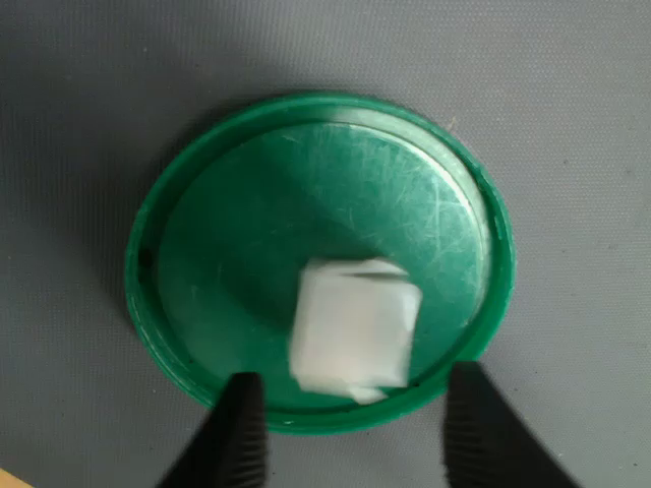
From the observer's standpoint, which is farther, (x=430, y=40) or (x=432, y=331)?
(x=432, y=331)

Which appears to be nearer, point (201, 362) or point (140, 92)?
point (140, 92)

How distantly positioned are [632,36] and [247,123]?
0.08m

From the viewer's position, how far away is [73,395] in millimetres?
157

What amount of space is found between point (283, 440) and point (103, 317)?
6.0cm

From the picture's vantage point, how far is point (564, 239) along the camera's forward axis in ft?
0.49

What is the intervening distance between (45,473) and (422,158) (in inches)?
5.13

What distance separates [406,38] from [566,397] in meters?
0.11

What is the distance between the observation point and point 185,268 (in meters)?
0.14

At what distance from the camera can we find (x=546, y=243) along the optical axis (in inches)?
5.85

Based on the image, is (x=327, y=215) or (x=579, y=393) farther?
(x=579, y=393)

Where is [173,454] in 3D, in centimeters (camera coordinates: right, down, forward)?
(-4.1, 5.7, 16.9)

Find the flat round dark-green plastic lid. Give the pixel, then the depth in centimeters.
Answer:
[203,173], 12.9 centimeters

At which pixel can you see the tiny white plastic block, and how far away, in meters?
(353, 324), 0.144 meters

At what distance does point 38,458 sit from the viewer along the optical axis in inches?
6.50

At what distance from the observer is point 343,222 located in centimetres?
13.7

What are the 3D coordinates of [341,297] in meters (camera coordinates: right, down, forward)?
(0.004, 0.012, 0.141)

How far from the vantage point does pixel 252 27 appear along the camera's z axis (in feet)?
0.39

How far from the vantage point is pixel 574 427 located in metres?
0.18
